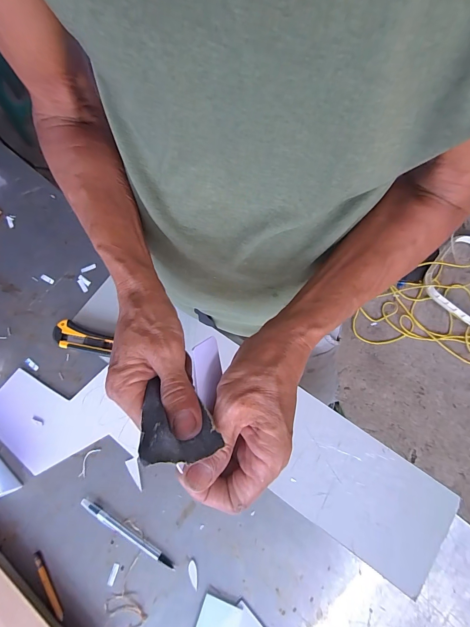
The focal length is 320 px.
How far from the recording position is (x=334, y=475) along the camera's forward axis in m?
0.441

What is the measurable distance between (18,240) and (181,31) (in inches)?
21.41

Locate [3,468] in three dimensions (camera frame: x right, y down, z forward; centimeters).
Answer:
(-32.9, 22.0, 45.7)

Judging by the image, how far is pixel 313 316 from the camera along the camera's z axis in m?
0.248

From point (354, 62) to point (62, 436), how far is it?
535mm

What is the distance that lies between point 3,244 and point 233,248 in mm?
506

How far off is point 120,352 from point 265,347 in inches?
4.22

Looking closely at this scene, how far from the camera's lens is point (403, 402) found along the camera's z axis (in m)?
1.205

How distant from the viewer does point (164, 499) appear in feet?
1.457

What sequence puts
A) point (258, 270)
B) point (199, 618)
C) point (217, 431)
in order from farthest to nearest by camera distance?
point (199, 618), point (258, 270), point (217, 431)

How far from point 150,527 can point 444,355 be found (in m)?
1.218

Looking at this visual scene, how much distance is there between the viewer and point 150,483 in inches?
17.76

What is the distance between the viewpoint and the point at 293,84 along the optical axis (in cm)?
17.8

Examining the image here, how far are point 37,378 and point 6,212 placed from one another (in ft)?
1.050

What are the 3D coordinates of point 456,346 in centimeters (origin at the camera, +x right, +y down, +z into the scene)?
(84.9, 12.6, 123.2)

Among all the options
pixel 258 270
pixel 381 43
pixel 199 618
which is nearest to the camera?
pixel 381 43

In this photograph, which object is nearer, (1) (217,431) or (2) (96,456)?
(1) (217,431)

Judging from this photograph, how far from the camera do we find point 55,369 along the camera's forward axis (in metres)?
0.504

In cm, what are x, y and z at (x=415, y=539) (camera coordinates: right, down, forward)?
(23.4, 29.2, 41.6)

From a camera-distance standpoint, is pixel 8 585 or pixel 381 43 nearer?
pixel 381 43

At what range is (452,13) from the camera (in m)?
0.146

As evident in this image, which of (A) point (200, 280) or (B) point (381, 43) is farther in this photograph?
(A) point (200, 280)

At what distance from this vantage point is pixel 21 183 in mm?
609
